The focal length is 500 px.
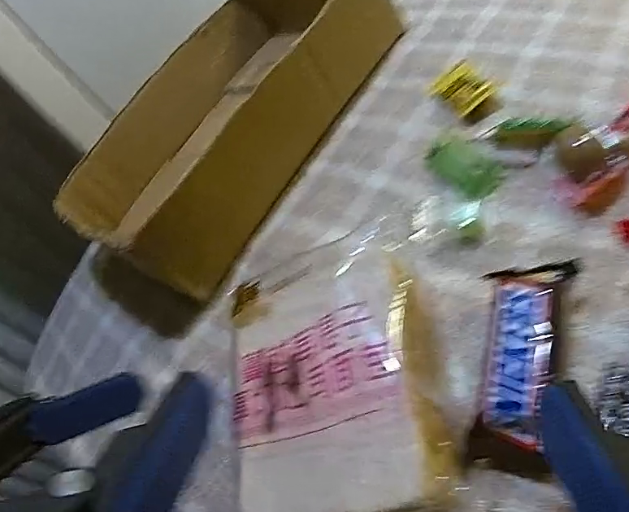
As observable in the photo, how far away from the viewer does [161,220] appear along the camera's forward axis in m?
0.246

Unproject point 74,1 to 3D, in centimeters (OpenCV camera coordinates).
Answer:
(-21.7, -21.9, 36.2)

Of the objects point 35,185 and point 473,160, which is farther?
point 35,185

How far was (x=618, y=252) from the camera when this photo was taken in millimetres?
173

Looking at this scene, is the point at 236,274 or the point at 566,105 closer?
the point at 566,105

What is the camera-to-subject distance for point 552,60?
0.809 ft

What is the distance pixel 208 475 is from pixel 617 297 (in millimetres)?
195

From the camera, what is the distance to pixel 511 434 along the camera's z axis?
0.152 meters

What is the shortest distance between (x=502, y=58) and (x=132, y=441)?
0.919 ft

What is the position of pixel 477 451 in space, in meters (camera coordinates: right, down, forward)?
(0.057, 0.070, 0.162)

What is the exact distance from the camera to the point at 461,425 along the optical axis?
0.171 m

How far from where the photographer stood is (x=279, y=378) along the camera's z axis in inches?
7.17

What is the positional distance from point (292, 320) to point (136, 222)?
0.778ft

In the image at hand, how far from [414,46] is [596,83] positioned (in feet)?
0.453

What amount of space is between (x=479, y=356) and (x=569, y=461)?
0.327 ft

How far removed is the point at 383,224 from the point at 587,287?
107mm

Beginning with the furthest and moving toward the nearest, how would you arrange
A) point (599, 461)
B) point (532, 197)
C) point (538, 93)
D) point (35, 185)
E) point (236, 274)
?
1. point (35, 185)
2. point (236, 274)
3. point (538, 93)
4. point (532, 197)
5. point (599, 461)

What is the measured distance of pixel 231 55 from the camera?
1.391 ft

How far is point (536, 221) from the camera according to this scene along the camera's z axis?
0.202 m

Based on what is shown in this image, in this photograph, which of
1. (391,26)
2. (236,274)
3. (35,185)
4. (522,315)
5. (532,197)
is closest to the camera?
(522,315)

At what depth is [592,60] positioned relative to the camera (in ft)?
0.758

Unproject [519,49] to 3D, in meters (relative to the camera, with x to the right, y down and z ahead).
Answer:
(0.121, -0.126, 0.266)

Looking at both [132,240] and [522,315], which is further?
[132,240]
